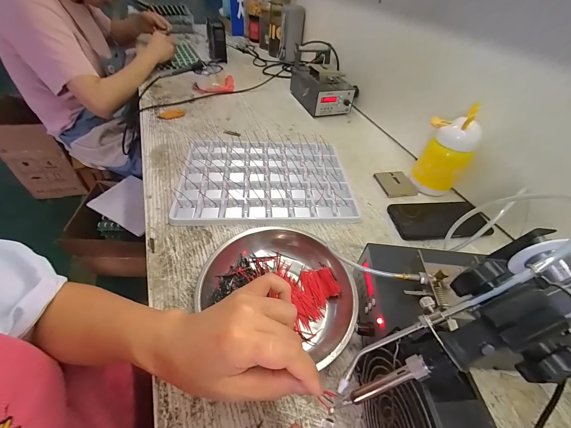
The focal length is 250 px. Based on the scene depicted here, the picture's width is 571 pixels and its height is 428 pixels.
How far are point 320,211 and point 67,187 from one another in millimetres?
1351

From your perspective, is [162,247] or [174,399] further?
[162,247]

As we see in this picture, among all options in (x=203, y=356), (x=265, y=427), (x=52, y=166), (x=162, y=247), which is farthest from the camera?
(x=52, y=166)

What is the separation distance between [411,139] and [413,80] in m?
0.192

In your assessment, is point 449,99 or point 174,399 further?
point 449,99

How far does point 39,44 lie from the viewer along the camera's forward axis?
0.599 metres

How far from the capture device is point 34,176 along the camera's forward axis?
112.7cm

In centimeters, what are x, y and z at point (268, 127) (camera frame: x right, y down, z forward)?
(-4.2, -21.2, 61.9)

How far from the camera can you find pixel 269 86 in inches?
31.40

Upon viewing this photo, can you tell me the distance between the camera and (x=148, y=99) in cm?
66.3

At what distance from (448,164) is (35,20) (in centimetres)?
94.5

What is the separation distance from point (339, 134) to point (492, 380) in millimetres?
515

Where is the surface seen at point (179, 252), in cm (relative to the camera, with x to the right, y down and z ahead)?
(-15.3, 5.5, 36.3)

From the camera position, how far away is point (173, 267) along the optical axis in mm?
346

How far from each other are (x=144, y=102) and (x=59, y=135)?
1.367ft

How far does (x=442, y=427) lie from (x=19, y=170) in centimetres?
156.8

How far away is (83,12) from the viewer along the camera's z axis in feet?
2.413

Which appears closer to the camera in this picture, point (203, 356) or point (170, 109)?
point (203, 356)

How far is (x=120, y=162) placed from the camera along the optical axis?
2.924 ft

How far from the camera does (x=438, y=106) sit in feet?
2.060

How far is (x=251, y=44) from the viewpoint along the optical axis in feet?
3.522

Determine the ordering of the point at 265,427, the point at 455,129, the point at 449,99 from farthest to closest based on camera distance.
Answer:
the point at 449,99 > the point at 455,129 > the point at 265,427

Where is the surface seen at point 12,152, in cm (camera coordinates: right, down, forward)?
(-111.2, -25.2, 102.4)
